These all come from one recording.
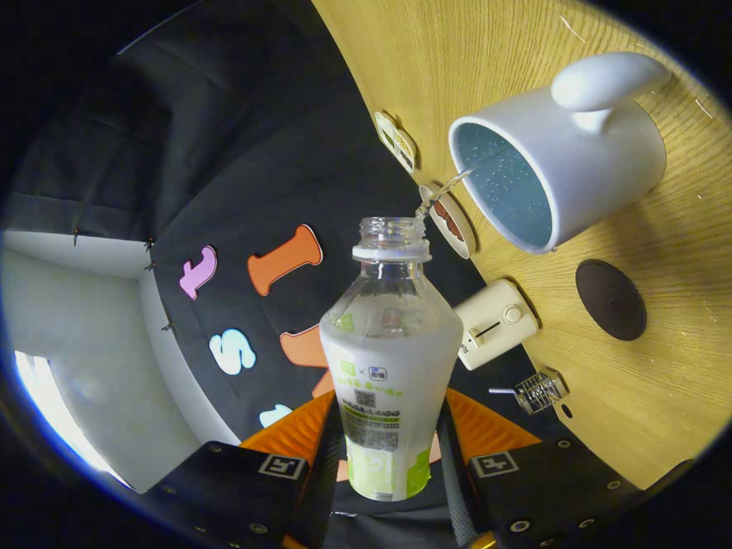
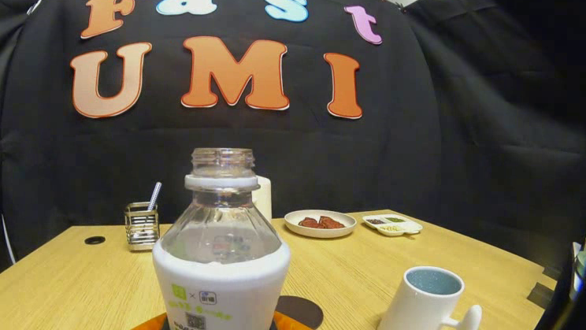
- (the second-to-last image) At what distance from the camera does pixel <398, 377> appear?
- That's 88 millimetres.
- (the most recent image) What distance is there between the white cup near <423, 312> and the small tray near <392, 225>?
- approx 503 millimetres
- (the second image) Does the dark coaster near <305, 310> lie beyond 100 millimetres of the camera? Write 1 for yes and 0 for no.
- 1
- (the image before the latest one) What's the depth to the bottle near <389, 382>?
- I'd say 89 millimetres.
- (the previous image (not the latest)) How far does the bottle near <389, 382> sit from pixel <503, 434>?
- Just about 56 millimetres.
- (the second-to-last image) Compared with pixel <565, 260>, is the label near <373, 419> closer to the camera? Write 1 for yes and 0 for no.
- 1
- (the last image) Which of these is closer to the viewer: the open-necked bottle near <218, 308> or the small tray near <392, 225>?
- The open-necked bottle is closer.
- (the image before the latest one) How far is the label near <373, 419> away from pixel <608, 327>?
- Estimated: 283 millimetres.
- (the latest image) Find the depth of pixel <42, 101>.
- Pixel <42, 101> sits about 530 millimetres away.
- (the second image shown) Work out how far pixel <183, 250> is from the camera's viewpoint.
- 81 millimetres or so.
